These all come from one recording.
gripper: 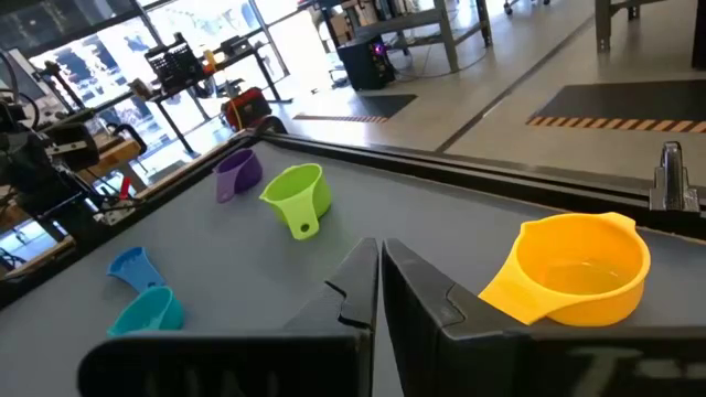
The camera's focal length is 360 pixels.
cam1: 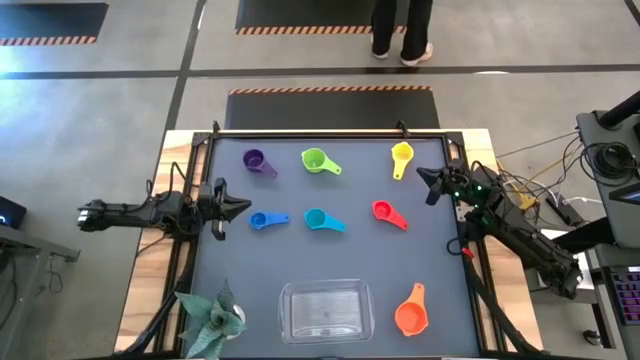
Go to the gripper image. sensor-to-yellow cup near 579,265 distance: 0.25 meters
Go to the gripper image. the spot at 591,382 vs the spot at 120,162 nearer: the spot at 591,382
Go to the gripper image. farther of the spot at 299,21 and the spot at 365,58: the spot at 299,21
